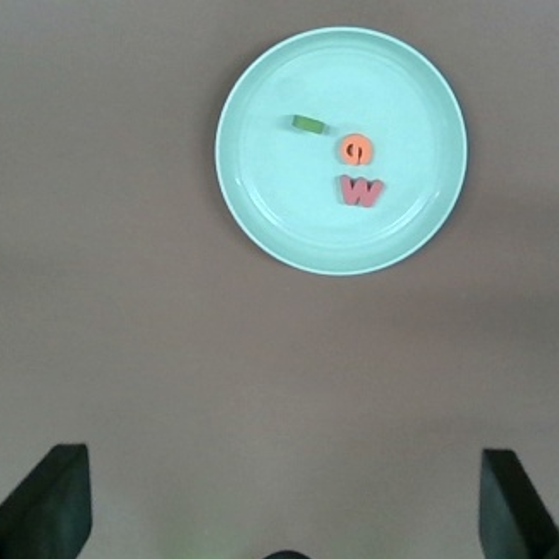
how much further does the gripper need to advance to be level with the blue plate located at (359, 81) 38 centimetres
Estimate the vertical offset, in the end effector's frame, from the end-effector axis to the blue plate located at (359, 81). 13 centimetres up
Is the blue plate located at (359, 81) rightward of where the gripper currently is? yes
